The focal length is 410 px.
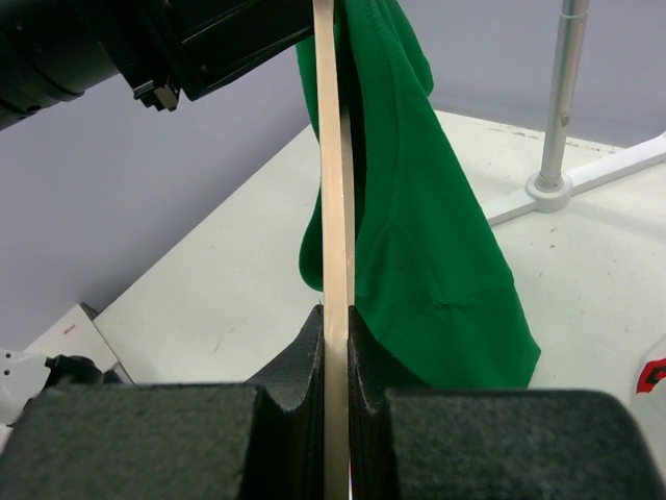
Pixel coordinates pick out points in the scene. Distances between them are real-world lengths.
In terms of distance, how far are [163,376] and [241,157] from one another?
473mm

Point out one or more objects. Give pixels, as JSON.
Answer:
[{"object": "hanger", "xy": [335, 188]}]

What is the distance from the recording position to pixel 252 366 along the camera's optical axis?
0.56m

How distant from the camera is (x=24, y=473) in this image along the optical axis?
3.0 centimetres

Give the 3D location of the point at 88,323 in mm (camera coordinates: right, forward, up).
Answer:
(-438, 703, -116)

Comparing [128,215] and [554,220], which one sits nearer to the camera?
[554,220]

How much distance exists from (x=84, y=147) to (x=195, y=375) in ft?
1.33

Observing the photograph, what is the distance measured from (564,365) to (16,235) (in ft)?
2.58

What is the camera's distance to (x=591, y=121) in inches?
24.81

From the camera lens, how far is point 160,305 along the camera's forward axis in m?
0.69

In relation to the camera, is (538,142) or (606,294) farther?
(538,142)

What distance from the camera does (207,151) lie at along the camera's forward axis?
0.80 m

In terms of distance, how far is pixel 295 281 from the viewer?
62.8cm

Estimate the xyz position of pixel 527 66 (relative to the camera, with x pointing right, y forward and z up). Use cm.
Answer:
(29.5, 64.2, 30.1)

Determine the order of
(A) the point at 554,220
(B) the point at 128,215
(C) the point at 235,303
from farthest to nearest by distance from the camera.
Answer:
1. (B) the point at 128,215
2. (C) the point at 235,303
3. (A) the point at 554,220

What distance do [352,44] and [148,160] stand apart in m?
0.68

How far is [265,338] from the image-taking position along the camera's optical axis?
1.900 ft

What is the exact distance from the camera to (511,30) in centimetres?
62.1
